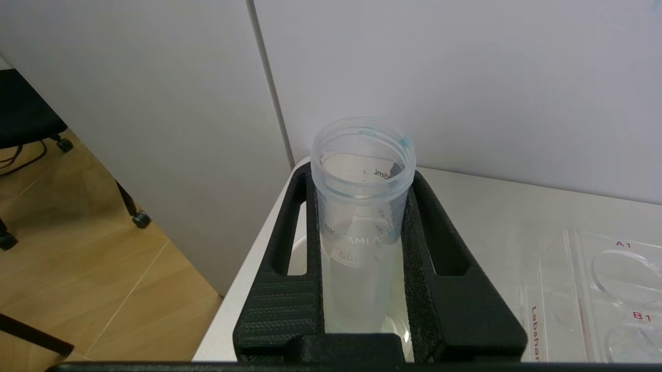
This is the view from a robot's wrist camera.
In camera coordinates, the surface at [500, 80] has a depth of 223 millimeters.
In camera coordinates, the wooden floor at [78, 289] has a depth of 1242 millimeters.
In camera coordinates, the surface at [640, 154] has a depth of 228 millimeters.
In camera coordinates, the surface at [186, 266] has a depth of 1237 millimeters.
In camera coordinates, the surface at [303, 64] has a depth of 268 millimeters.
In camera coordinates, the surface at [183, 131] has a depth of 429 millimeters.
